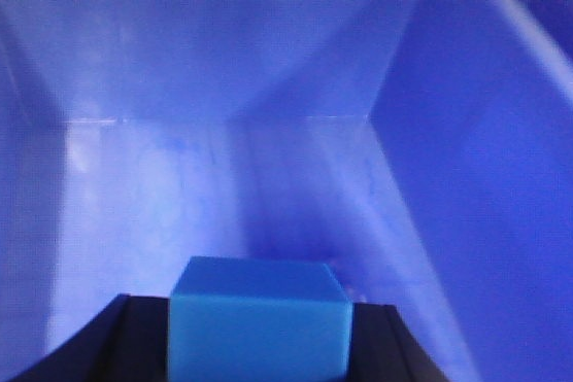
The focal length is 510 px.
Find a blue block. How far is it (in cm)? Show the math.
Pixel: (260, 328)
Endpoints: (168, 359), (347, 367)
Apparent size = √((347 - 168)² + (367 - 359)²) = 179 px
Actual size ≈ 3.3 cm
Distance = focal length · actual size / apparent size = 510 · 3.3 / 179 = 9.4 cm
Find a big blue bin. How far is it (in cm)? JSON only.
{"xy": [395, 143], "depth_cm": 41.8}
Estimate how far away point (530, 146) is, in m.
0.275
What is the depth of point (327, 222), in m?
0.396
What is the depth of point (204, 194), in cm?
40.1
